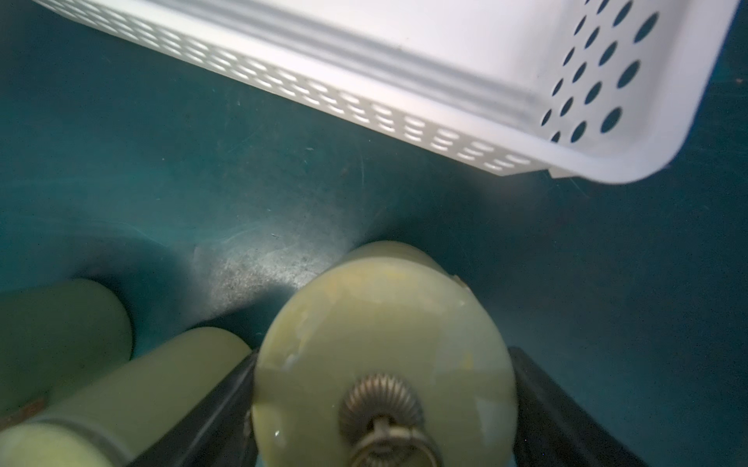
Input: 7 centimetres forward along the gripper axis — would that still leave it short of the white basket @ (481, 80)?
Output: Yes.
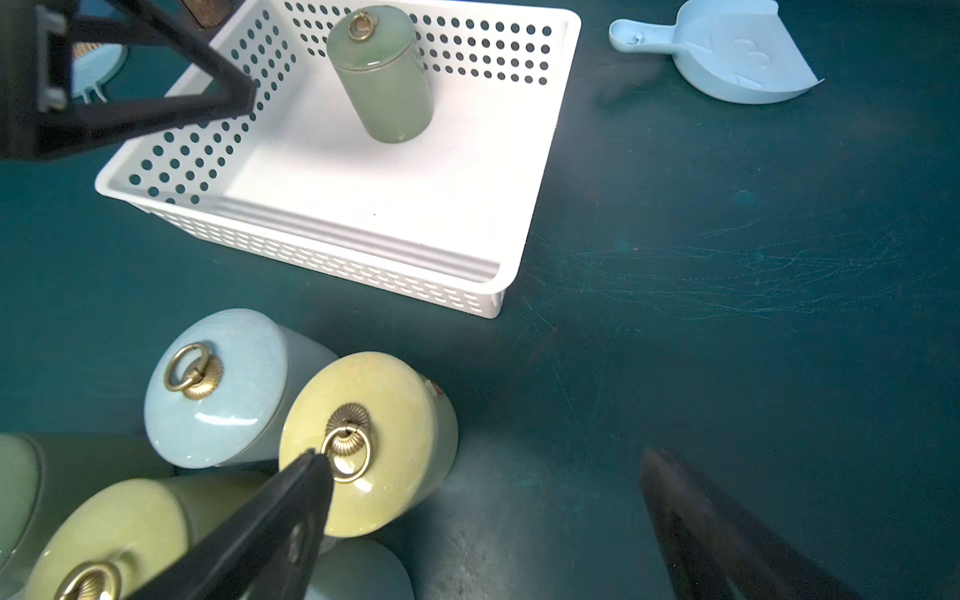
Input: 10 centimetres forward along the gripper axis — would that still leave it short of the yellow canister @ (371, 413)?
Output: No.
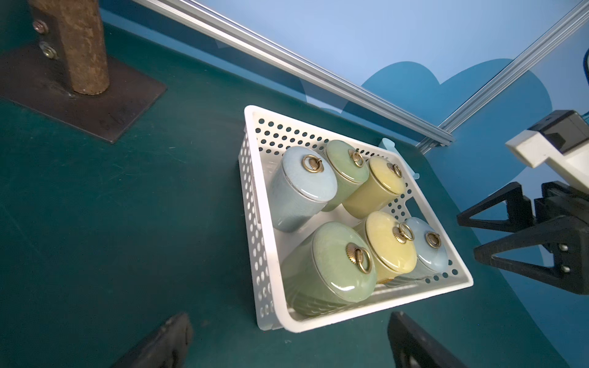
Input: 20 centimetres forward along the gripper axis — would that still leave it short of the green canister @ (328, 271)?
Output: No.
